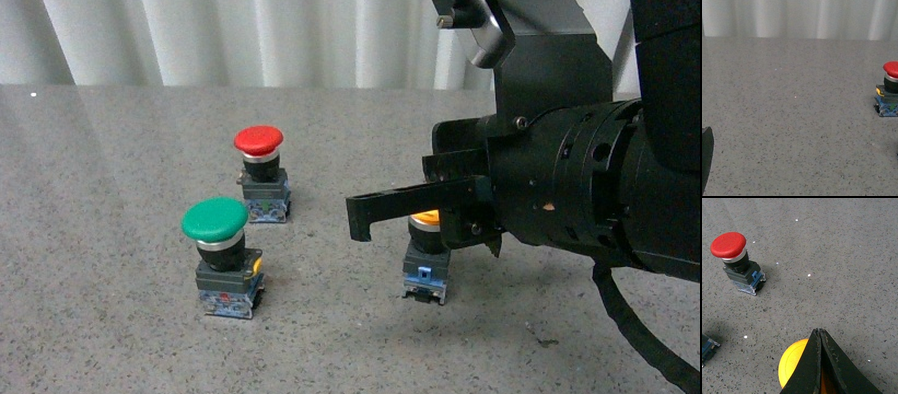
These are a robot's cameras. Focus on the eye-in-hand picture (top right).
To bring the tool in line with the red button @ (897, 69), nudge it right.
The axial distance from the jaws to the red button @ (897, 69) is 213 millimetres.
